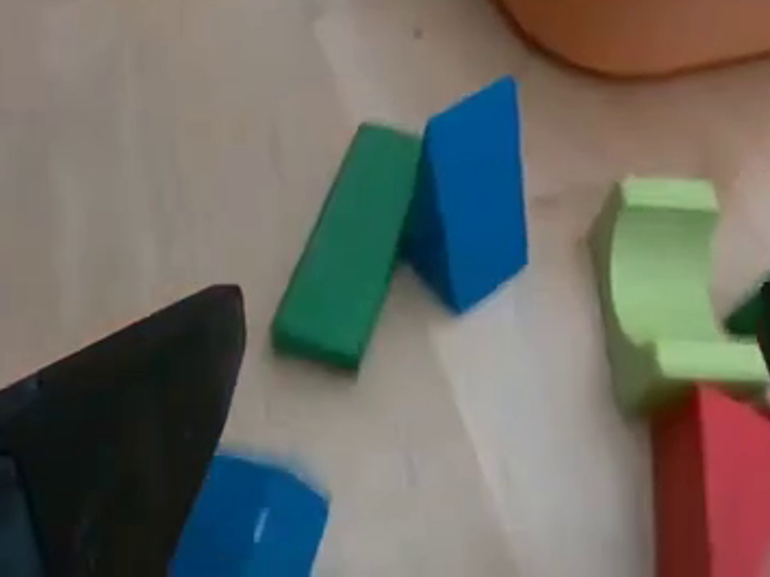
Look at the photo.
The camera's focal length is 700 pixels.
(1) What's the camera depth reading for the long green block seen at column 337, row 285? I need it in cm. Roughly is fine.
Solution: 19
